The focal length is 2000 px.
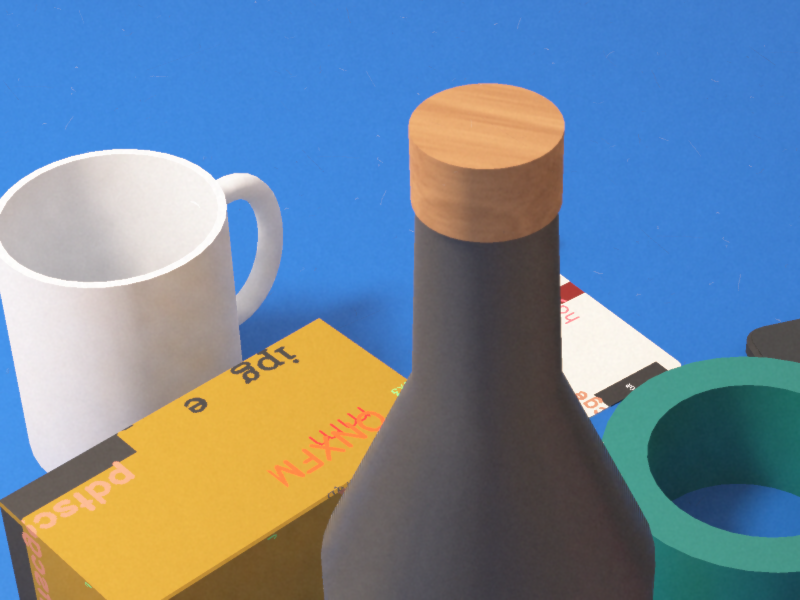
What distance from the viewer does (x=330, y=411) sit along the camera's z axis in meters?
0.659

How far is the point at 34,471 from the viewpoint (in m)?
0.753

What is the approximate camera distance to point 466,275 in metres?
0.389

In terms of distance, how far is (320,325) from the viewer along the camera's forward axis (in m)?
0.694

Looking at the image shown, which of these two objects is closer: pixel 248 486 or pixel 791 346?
pixel 248 486

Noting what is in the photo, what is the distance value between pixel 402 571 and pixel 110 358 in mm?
295

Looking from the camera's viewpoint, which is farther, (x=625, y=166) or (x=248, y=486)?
(x=625, y=166)

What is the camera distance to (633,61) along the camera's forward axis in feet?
3.187

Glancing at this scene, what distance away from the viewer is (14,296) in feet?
2.297

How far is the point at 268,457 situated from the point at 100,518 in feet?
0.189

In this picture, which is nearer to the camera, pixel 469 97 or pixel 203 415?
pixel 469 97

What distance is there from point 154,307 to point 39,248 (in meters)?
0.081

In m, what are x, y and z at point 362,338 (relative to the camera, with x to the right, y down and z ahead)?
(-0.015, 0.016, 0.810)

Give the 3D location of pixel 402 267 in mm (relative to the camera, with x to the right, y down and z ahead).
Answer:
(1, -14, 847)

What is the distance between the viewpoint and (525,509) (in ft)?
1.365

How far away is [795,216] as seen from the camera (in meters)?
0.867

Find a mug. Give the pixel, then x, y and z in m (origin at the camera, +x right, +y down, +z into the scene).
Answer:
[131,325], at (-0.093, 0.009, 0.692)

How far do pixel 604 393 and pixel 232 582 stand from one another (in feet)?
0.710
